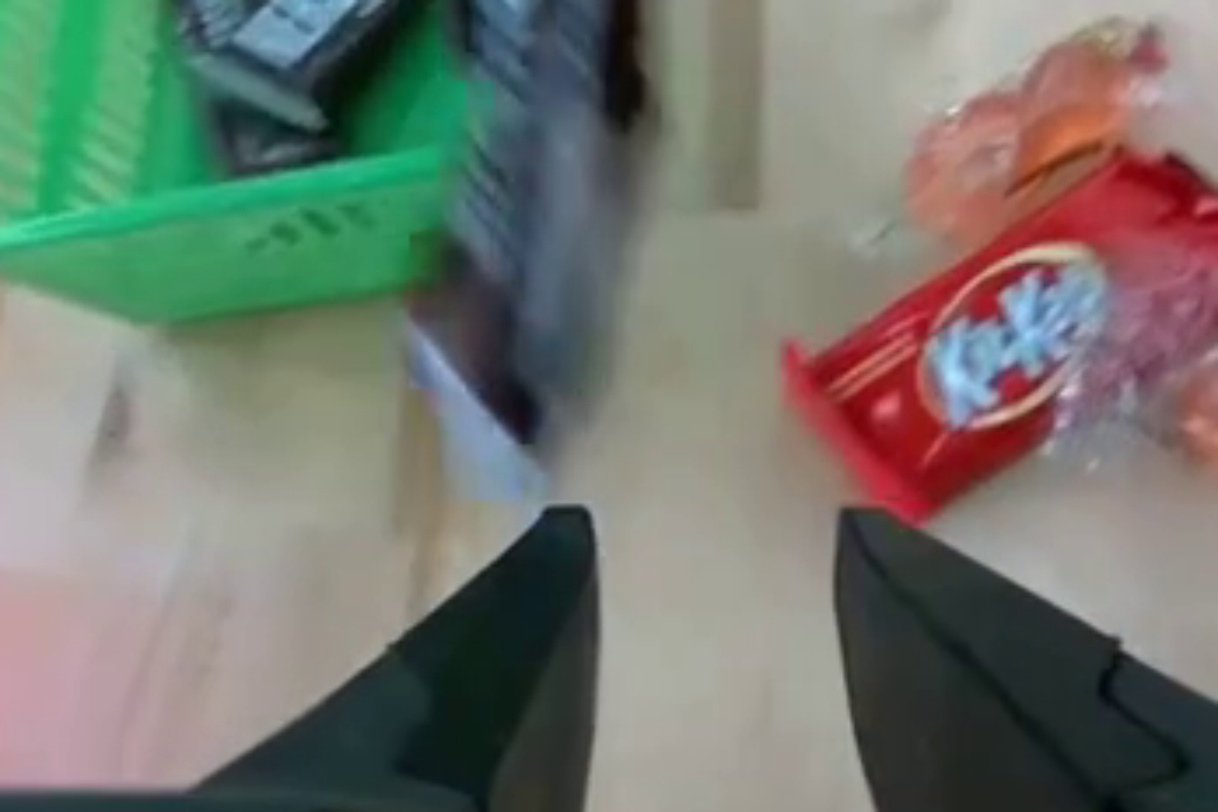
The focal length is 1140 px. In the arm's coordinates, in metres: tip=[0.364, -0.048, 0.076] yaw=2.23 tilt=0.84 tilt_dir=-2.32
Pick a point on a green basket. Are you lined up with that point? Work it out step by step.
Green basket: pixel (61, 103)
Where the gripper would land if it went straight down: (771, 704)
Error right in the picture ≈ -0.131 m
Error up in the picture ≈ 0.114 m
Picture right, in the arm's axes = (cos(yaw), sin(yaw)) = (cos(2.23), sin(2.23)) = (-0.612, 0.790)
Picture up, in the arm's axes = (-sin(yaw), cos(yaw)) = (-0.790, -0.612)
Move = error right × picture right + error up × picture up = -0.131 × (-0.612, 0.790) + 0.114 × (-0.790, -0.612) = (-0.010, -0.173) m
New position = tip + move = (0.364, -0.048) + (-0.010, -0.173) = (0.354, -0.221) m
Distance to move = √((-0.010)² + (-0.173)²) = 0.173 m
Lined up (within 0.02 m)? 0.173 ≥ 0.02, so no
